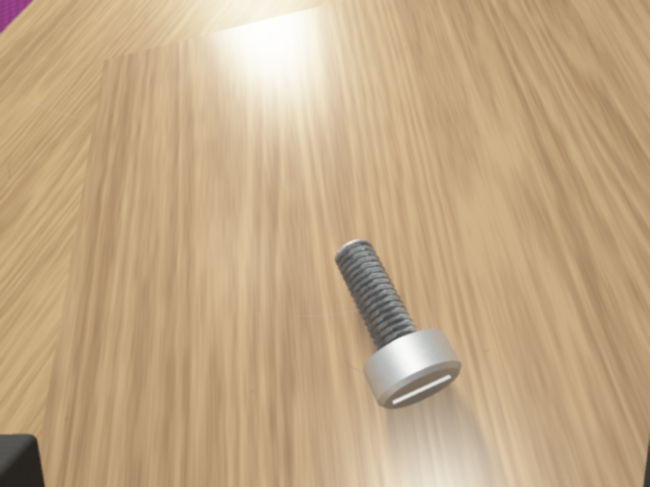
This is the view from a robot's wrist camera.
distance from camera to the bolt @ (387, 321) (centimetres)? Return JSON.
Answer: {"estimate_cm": 18.2}
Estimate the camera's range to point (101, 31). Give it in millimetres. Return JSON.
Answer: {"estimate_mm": 342}
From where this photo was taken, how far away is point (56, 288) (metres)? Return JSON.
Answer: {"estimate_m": 0.247}
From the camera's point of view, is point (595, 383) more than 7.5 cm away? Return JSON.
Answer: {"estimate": true}
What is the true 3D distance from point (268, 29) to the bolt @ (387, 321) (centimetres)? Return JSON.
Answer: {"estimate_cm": 20.2}
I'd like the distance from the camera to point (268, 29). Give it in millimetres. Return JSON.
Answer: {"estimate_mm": 308}
